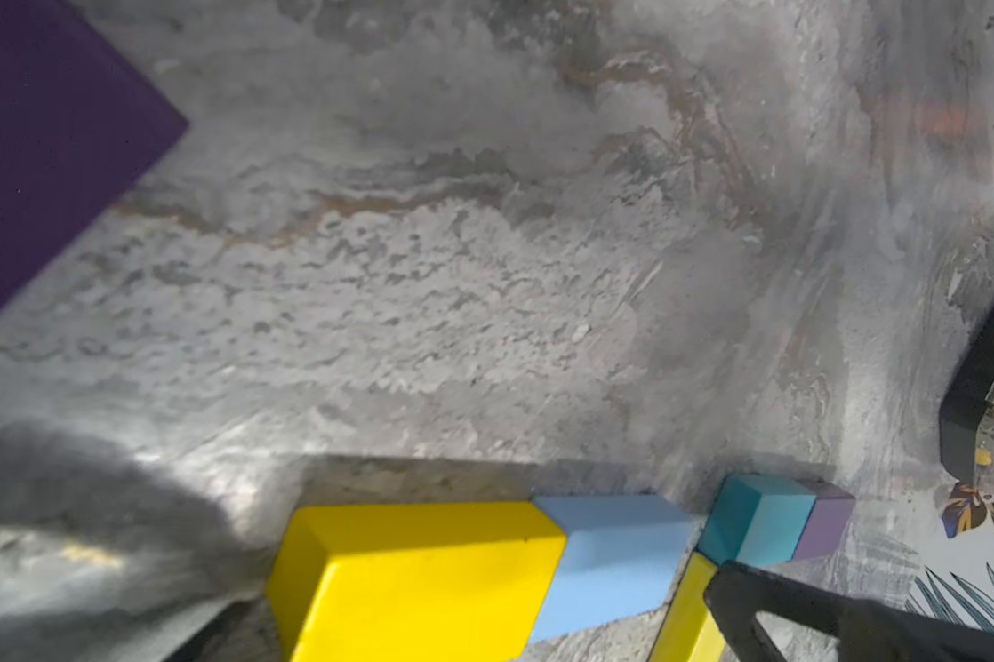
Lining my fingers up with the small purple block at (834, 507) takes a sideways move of 12.9 centimeters to the right.
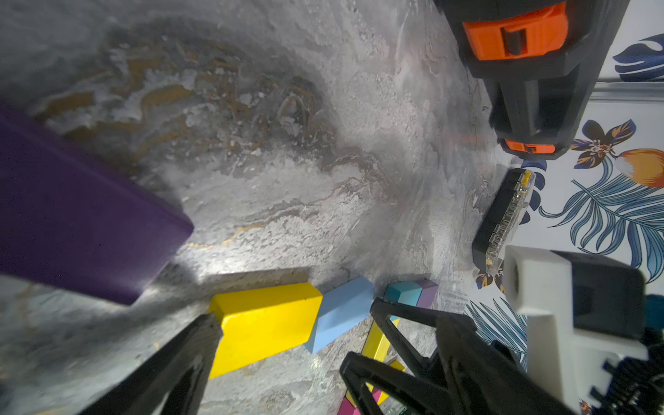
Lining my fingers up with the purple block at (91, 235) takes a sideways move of 6.3 centimeters to the left.
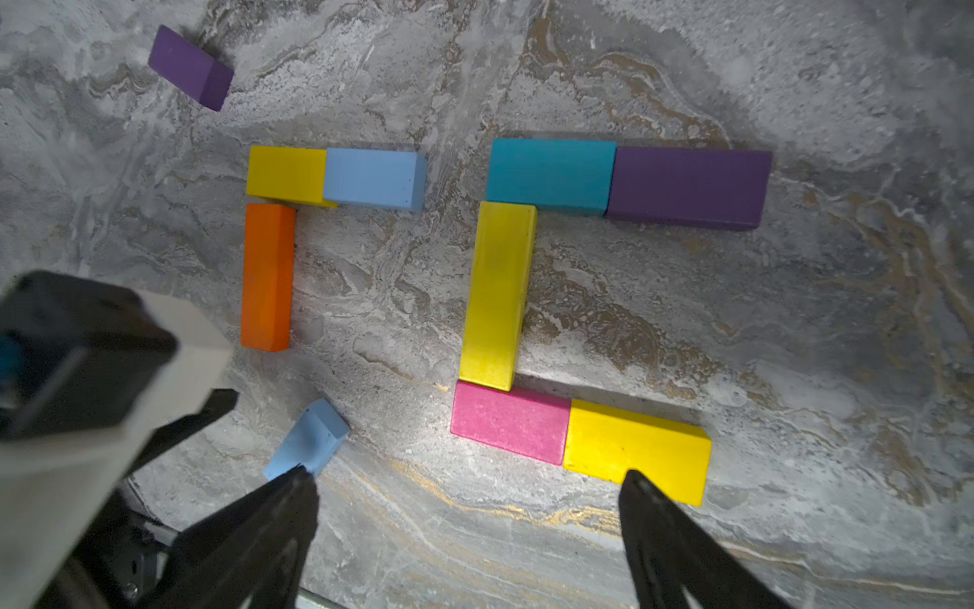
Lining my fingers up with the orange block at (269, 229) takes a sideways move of 13.4 centimeters to the left.
